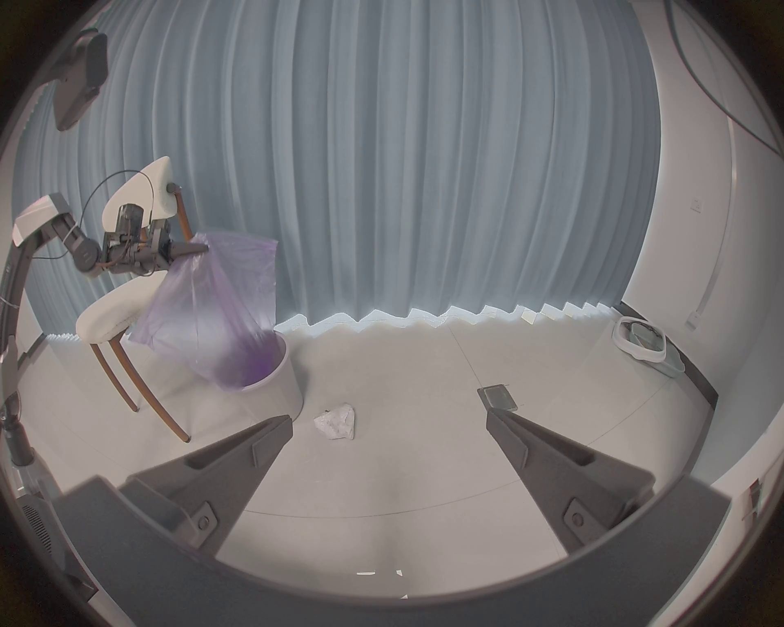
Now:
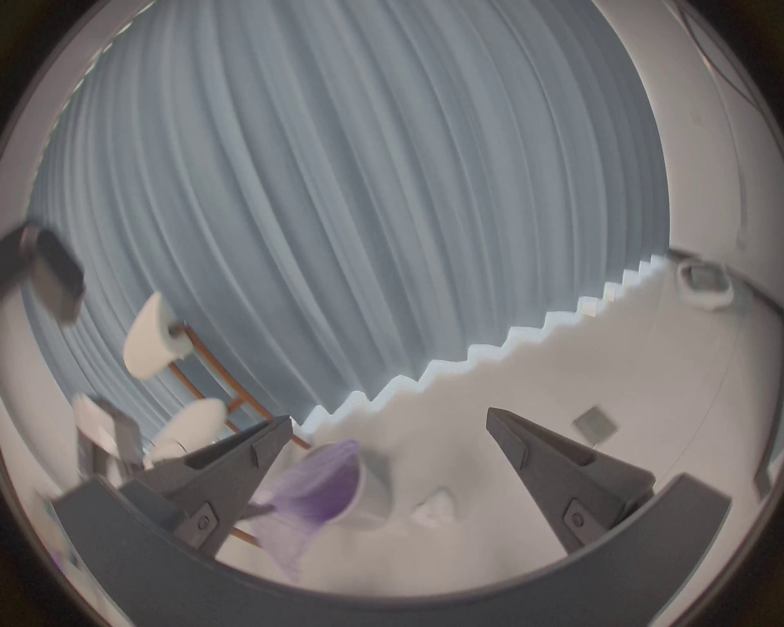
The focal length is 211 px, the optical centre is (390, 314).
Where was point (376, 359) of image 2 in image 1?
[328, 288]
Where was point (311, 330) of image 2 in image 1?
[281, 241]
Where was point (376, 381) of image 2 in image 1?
[321, 309]
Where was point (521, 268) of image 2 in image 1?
[477, 256]
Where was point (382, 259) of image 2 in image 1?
[365, 199]
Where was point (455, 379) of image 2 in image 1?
[390, 329]
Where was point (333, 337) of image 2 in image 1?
[299, 250]
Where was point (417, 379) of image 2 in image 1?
[357, 319]
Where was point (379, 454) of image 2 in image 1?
[302, 368]
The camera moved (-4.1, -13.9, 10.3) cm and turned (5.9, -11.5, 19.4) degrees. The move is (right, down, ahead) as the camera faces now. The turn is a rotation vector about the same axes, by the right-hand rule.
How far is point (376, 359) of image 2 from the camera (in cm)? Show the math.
In image 1: (328, 288)
Lens distortion: small
Corrected for the turn = (328, 288) rotated by (-5.9, 11.5, -19.4) degrees = (370, 324)
Shift in y = 324 - 359 = -35 px
Pixels from centre = 324 - 314 = 10 px
Depth = (focal length × move down - pixels from centre × move ahead) / shift = (211 × (-13.9) - 10 × 10.3) / (-35) = (-2932.9 - 103) / (-35) = -3035.9 / (-35) = 86.7 cm
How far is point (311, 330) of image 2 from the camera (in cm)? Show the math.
In image 1: (281, 241)
Lens distortion: too large to triangulate
Estimated depth ≈ 79.0 cm
